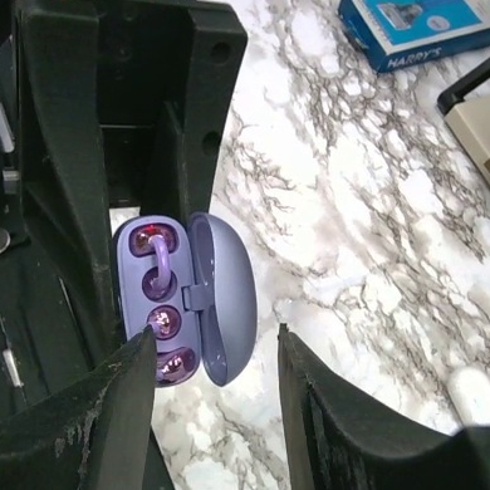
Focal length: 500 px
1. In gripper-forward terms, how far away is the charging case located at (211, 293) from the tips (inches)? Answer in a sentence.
The forward offset of the charging case located at (211, 293) from the gripper's fingertips along the gripper's pointing direction is 0.9 in.
